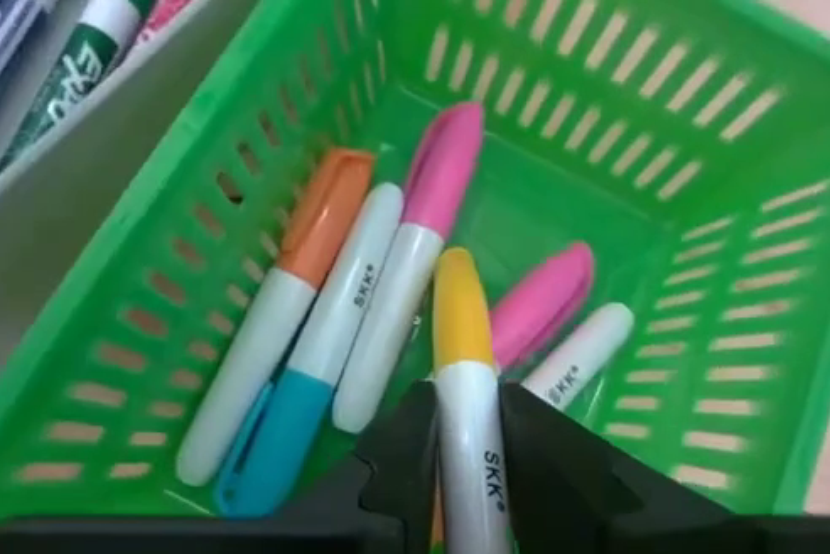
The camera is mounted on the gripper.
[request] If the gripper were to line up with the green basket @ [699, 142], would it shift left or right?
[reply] right
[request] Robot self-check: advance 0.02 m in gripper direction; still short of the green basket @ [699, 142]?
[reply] yes
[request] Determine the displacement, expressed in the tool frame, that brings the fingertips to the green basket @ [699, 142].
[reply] 5.5 cm right; 4.7 cm up; 3.6 cm forward
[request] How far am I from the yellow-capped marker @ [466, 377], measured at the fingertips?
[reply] 1.1 cm
